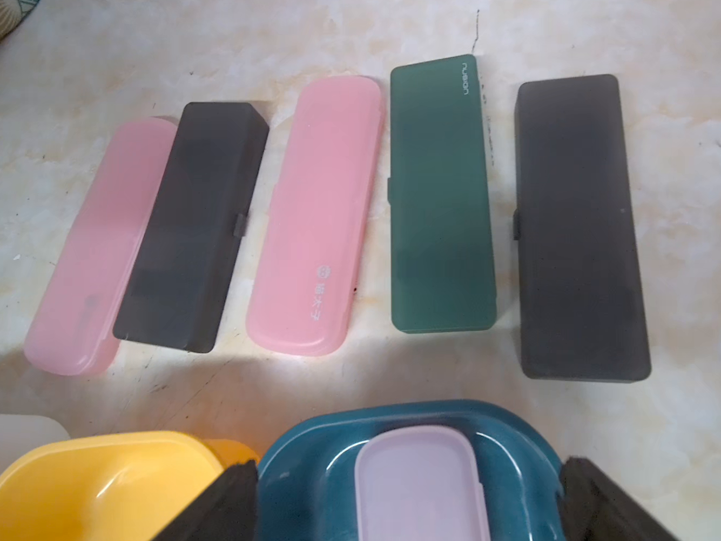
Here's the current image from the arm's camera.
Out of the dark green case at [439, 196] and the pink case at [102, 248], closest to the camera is the dark green case.
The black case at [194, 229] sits 29.9cm from the camera.
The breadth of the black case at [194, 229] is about 8.1cm.
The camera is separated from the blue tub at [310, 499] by 23.4cm.
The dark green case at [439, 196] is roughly 7.4cm across.
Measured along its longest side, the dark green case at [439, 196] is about 20.6cm.
